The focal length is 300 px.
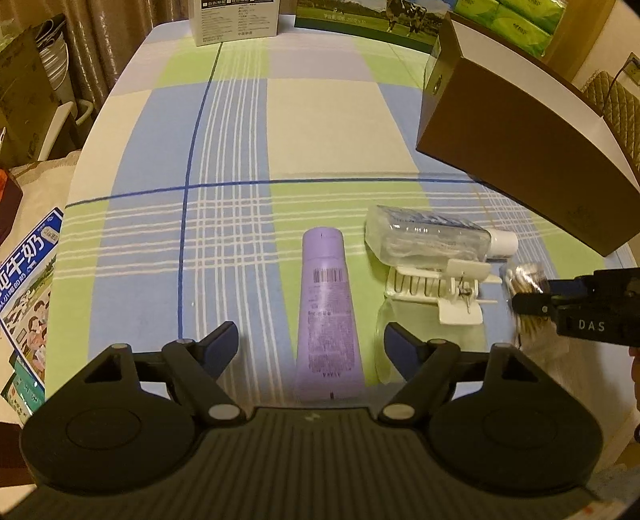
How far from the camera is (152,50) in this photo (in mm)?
337

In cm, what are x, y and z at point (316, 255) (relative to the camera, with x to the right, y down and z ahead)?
(0.2, 0.1, 18.9)

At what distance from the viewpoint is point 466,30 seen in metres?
0.31

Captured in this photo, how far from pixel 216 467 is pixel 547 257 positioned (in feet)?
1.14

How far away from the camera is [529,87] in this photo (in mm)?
335

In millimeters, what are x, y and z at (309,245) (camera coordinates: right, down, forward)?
(-2, -6, 194)

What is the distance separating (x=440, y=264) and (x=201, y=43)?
444 millimetres

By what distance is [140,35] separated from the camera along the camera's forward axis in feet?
2.99

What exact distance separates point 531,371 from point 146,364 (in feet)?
0.40

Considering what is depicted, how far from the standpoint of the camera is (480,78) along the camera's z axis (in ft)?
0.63

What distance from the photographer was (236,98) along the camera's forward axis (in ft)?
0.96

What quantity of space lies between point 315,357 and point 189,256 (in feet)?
0.37

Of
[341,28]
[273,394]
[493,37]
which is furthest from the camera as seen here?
[341,28]

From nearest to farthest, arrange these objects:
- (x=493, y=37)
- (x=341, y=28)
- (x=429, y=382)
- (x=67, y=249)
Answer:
(x=429, y=382), (x=67, y=249), (x=493, y=37), (x=341, y=28)

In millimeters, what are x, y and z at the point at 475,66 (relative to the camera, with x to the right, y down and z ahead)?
(136, -156, 184)

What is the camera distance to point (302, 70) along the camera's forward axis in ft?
1.10

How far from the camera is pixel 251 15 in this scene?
1.092 feet

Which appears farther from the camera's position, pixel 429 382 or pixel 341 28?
pixel 341 28

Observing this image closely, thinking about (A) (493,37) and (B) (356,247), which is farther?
(A) (493,37)

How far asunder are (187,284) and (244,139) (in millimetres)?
149

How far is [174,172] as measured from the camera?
9.29 inches

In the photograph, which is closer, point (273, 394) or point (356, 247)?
point (273, 394)

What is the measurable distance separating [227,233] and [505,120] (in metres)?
0.26
